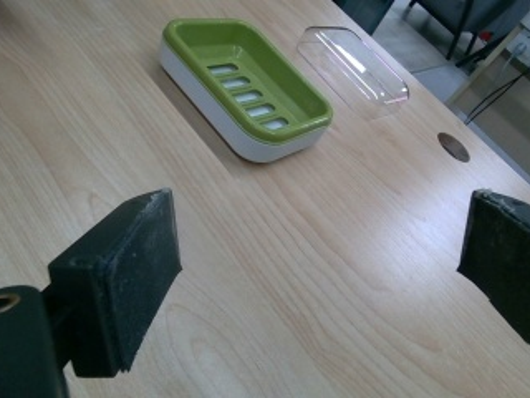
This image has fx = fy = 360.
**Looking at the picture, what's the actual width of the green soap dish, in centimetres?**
13.2

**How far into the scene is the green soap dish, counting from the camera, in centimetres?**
30.2

